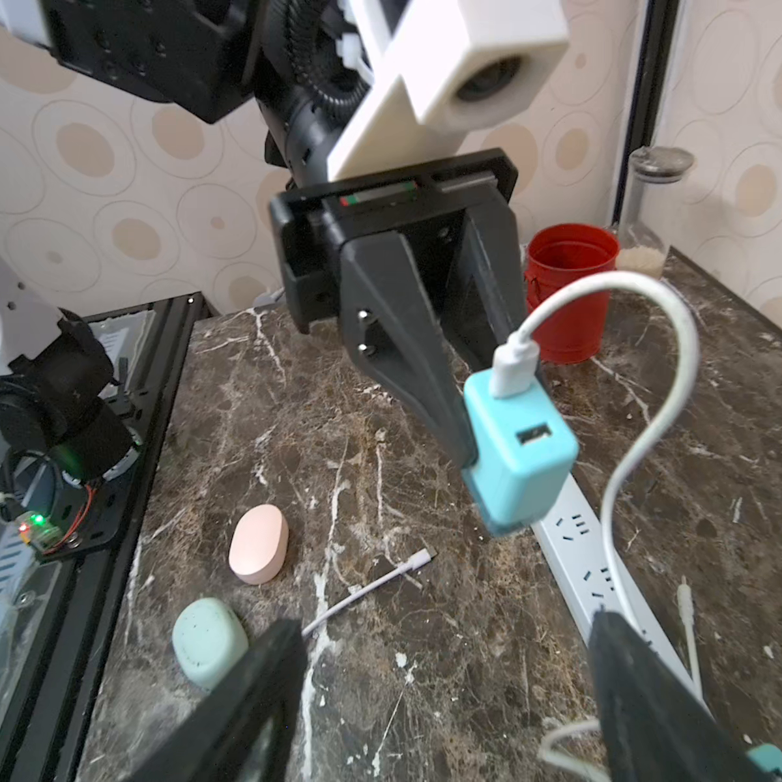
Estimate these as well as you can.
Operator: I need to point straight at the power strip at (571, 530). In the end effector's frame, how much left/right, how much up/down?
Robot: Right: 94 mm; down: 152 mm
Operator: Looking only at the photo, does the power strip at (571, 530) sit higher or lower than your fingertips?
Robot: Higher
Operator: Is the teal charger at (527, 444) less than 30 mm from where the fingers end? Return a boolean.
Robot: False
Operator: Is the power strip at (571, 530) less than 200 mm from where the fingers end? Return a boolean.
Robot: False
